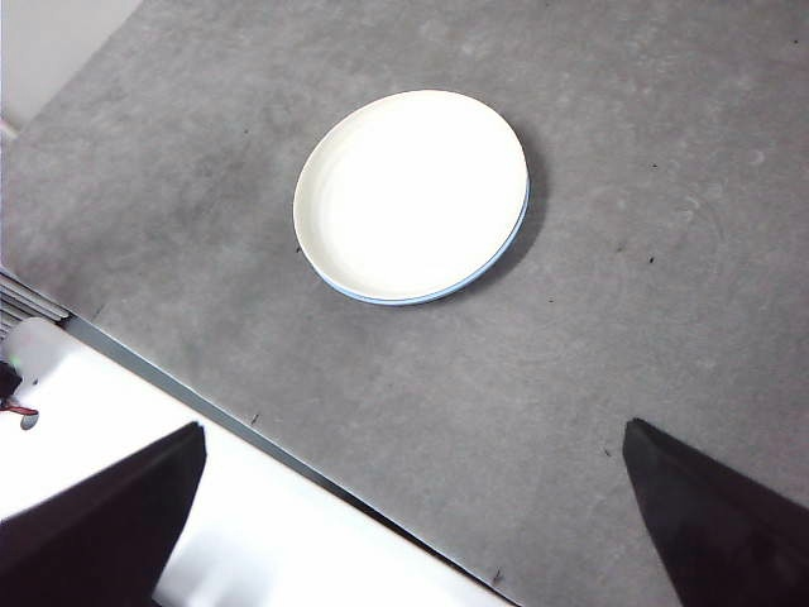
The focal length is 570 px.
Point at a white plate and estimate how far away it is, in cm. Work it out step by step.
Pixel: (411, 192)
Edges: (304, 251), (519, 144)
Size in the image = sqrt((519 - 304)**2 + (251 - 144)**2) = 240 px
Actual size ~ 20.0 cm
Distance from the camera = focal length * actual size / size in the image = 570 * 20.0 / 240 = 47.5 cm
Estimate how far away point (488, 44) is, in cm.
57.4
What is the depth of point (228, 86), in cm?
65.4
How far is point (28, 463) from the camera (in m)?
0.498
